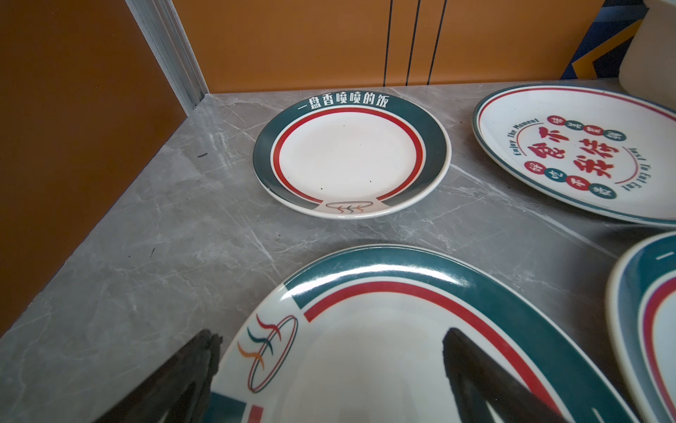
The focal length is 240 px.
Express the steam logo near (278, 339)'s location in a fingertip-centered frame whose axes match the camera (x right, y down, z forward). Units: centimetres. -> (-3.1, 2.5, 5.1)
